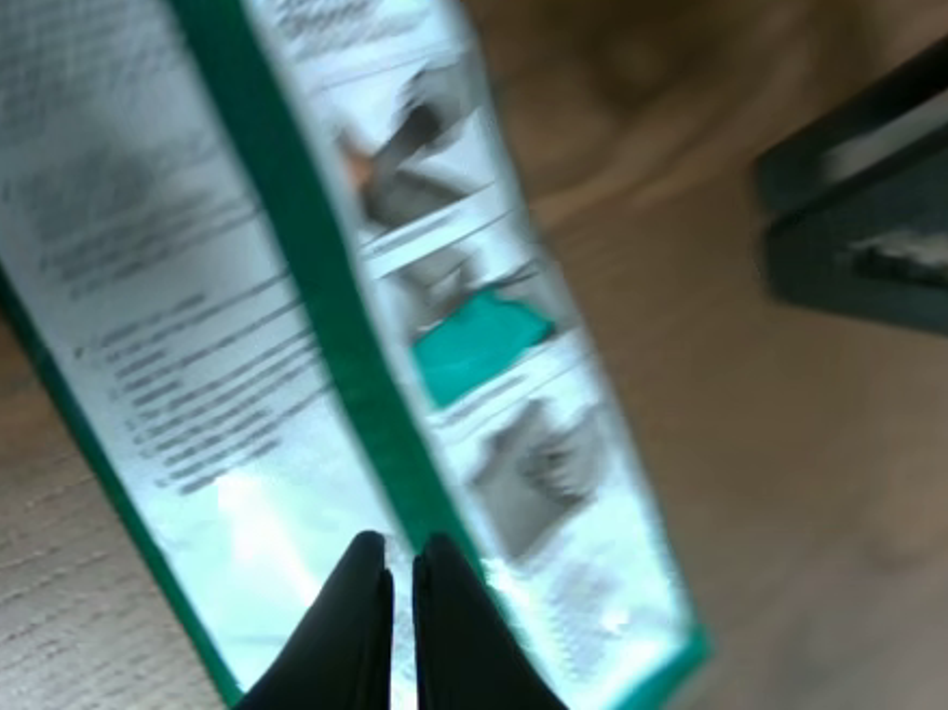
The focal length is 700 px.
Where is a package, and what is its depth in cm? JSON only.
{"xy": [186, 104], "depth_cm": 14.8}
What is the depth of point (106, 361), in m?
0.142
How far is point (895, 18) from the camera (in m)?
0.344
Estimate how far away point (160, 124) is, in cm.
14.6
